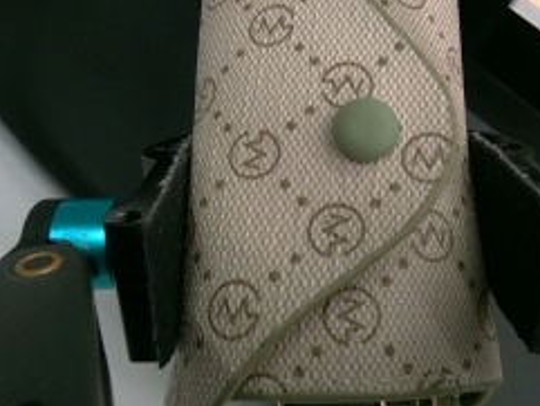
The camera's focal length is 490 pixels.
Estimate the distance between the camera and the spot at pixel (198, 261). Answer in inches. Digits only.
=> 3.5
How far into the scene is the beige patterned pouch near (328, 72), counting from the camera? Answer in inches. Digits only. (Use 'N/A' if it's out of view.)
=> 3.6
